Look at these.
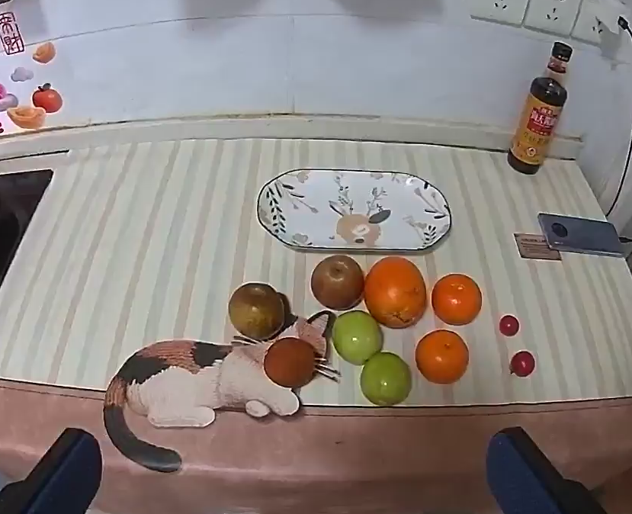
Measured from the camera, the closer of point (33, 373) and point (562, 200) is point (33, 373).
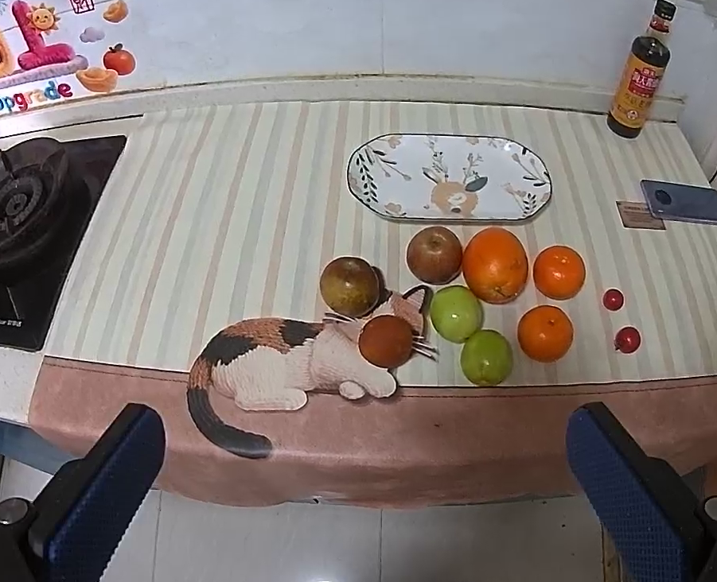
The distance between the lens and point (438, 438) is 48.4 cm.
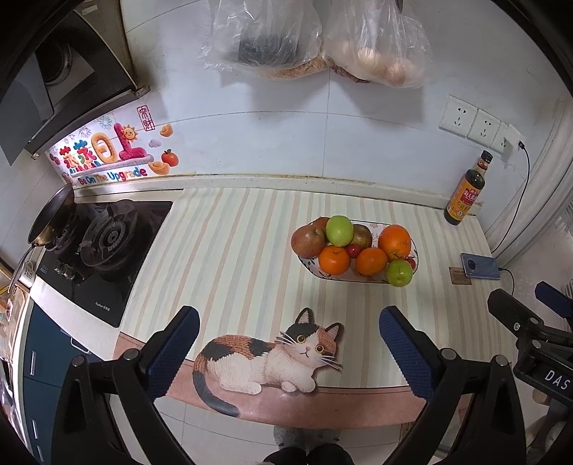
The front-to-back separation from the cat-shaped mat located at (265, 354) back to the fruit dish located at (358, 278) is 6.9 cm.
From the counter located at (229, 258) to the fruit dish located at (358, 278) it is 28.7 cm.
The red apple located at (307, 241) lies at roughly 41.2 cm from the camera.
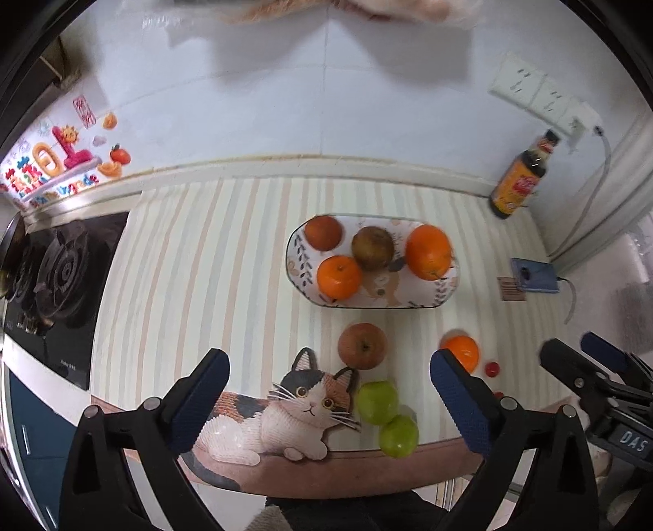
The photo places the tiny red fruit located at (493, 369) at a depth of 32.0 cm.
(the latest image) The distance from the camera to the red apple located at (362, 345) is 29.2 cm.
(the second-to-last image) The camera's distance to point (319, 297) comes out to 42.8 cm.
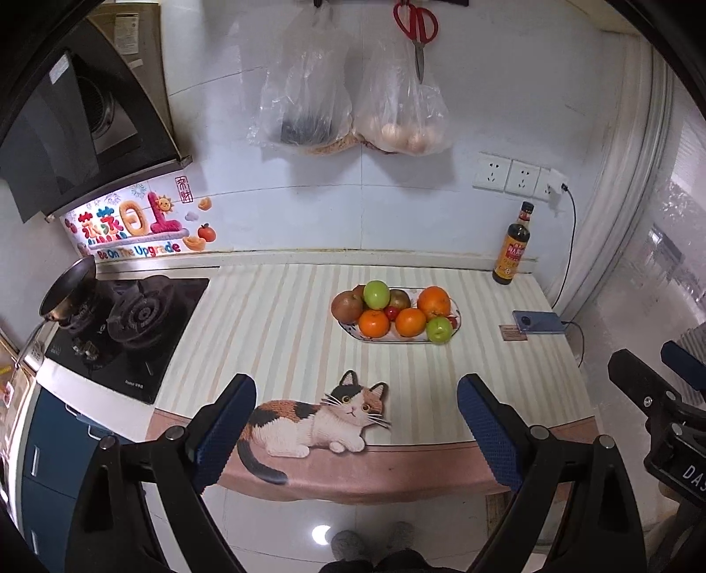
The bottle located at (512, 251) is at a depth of 61.9 cm.
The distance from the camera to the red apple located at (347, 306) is 54.2 cm.
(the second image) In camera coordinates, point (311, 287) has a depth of 58.4 cm.
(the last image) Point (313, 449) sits 41.1 cm from the camera.
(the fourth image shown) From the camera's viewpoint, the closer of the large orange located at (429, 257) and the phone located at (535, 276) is the large orange.
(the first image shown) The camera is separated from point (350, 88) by 74.2 cm.
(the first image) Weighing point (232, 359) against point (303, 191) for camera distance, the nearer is point (232, 359).
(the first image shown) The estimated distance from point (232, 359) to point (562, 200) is 61.5 cm.
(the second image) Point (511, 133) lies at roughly 71.1 cm from the camera.
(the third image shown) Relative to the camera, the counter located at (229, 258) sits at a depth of 48.7 cm.
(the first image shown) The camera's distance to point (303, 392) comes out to 51.7 cm.
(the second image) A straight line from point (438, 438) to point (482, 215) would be 29.5 cm long.
